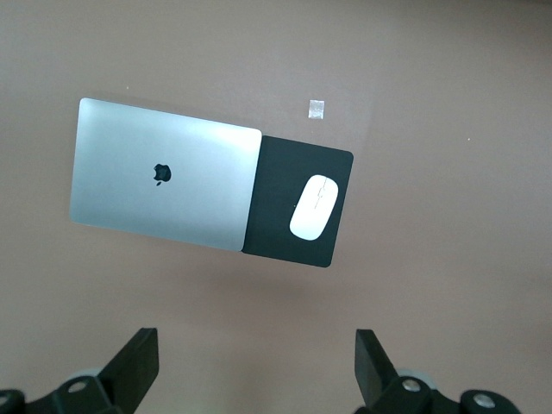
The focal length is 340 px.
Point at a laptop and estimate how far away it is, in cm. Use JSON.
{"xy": [159, 174], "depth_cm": 54.1}
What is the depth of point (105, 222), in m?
0.555
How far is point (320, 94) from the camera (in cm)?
54.0
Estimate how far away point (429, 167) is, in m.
0.563
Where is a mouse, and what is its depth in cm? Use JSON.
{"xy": [316, 200], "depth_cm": 56.9}
